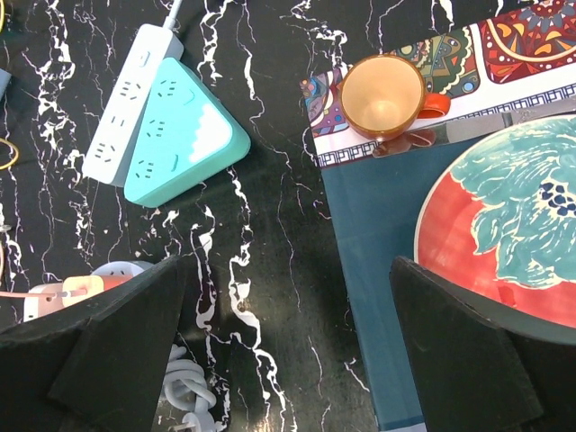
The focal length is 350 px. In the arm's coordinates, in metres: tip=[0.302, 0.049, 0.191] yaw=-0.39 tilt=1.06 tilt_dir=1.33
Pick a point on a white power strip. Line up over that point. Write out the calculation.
White power strip: pixel (109, 157)
Spot straight below the gripper: (340, 273)
Gap right in the image ≈ -0.230 m
Gap up in the image ≈ 0.121 m
Image right, in the arm's axes = (cos(yaw), sin(yaw)) = (cos(-0.39), sin(-0.39)) = (0.925, -0.380)
Image up, in the arm's axes = (-sin(yaw), cos(yaw)) = (0.380, 0.925)
Move = gap right × image right + gap up × image up = -0.230 × (0.925, -0.380) + 0.121 × (0.380, 0.925) = (-0.167, 0.199) m
New position = tip + move = (0.302, 0.049) + (-0.167, 0.199) = (0.135, 0.248) m
Distance to move = √((-0.167)² + 0.199²) = 0.260 m
Lined up before the move (within 0.02 m)? 0.260 ≥ 0.02, so no
